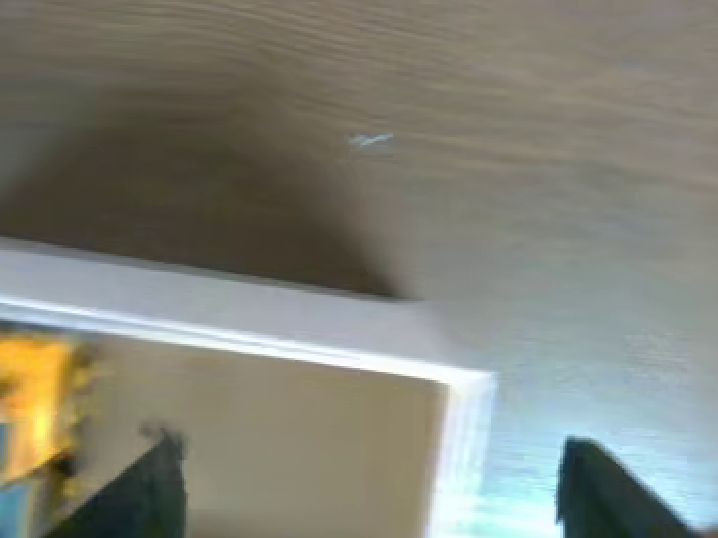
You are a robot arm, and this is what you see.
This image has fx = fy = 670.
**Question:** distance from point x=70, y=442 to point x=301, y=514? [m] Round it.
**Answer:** 0.10 m.

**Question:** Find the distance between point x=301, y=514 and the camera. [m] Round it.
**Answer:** 0.28 m.

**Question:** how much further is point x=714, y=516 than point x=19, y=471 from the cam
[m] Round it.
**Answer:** 0.08 m.

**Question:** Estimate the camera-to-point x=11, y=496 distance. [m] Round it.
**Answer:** 0.22 m.

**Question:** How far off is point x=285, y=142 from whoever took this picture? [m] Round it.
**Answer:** 0.26 m.

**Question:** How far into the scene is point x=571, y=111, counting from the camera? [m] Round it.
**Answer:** 0.27 m.

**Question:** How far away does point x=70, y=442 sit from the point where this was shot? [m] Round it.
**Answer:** 0.26 m.

